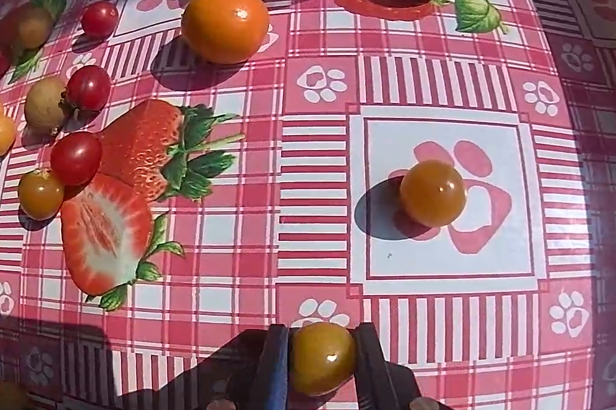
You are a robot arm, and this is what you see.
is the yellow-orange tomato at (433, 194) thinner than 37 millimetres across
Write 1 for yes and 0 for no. 1
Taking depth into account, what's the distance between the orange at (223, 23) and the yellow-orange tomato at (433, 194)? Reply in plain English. About 99 millimetres, straight-line.
